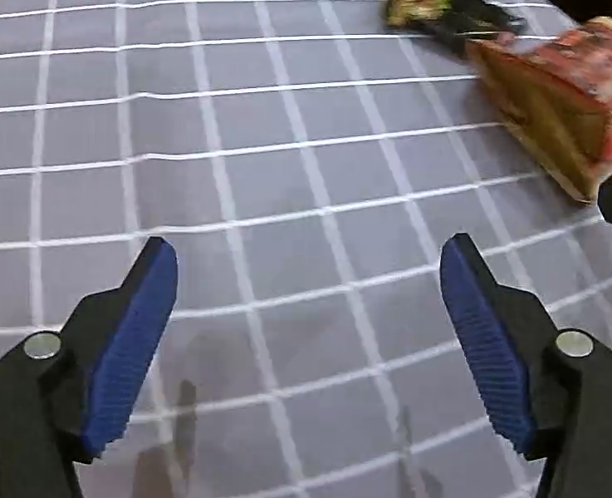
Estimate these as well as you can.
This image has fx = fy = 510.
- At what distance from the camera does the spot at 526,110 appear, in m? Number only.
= 0.22
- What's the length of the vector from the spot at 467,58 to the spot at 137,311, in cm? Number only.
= 25
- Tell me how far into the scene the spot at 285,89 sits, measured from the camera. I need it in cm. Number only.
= 23
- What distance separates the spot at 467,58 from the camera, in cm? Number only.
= 27
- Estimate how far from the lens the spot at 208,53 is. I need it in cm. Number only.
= 23
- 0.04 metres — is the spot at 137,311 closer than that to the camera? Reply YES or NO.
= NO
